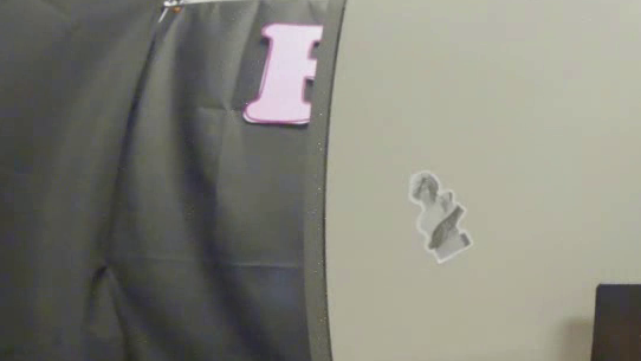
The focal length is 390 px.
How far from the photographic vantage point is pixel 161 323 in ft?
2.60

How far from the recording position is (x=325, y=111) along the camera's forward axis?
33.3cm

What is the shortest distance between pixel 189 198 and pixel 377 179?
2.286ft

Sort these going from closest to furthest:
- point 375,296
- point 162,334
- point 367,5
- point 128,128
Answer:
point 375,296, point 367,5, point 162,334, point 128,128

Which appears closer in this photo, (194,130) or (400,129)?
(400,129)

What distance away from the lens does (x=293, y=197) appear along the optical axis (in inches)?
35.25

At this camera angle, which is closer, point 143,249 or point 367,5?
point 367,5

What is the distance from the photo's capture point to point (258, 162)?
3.014 ft

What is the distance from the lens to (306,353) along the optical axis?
2.578ft

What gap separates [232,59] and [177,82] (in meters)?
0.17

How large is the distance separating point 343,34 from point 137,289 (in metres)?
0.80

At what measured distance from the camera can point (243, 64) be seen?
1.00 m

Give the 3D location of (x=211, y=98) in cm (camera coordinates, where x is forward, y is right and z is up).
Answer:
(96.5, -30.3, 23.8)

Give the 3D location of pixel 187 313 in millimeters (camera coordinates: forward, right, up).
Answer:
(807, -335, -334)

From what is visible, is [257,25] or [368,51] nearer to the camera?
[368,51]

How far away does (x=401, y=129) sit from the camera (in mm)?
286

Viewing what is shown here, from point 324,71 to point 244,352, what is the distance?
2.413 ft

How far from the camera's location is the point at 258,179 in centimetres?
90.6

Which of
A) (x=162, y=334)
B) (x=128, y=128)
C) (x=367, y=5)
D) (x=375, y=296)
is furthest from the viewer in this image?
(x=128, y=128)

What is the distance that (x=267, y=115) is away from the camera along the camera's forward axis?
956mm

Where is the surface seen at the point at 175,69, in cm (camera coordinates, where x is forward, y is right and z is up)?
(98.4, -43.3, 34.3)

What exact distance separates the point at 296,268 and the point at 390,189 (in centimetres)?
61.2

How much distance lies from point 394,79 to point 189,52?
90.0cm
